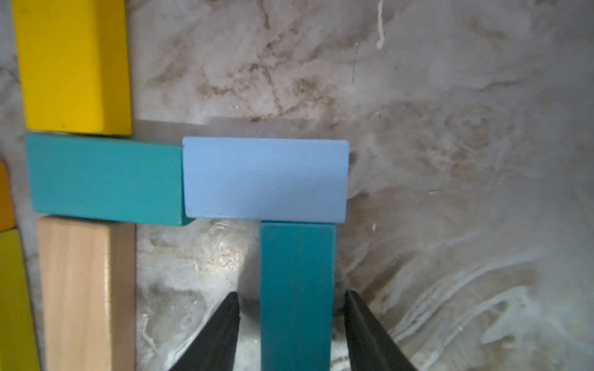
Based on the wrist camera, what up or down move of the end effector aligns it with the light blue block at pixel (248, 178) in mm? Just the number. Count down as positive.
Answer:
-56
Based on the wrist camera, what up or down move of the end effector aligns it with the yellow bar at pixel (71, 34) in mm? Just the number. Count down as positive.
Answer:
-99
Based on the wrist camera, what up or down move of the end effector aligns it with the teal block at pixel (96, 178) in mm? Just the number. Count down as positive.
Answer:
-55
Based on the wrist camera, what up or down move of the end effector aligns it with the plain wooden bar at pixel (87, 251) in mm? Just the number. Count down as positive.
Answer:
-29
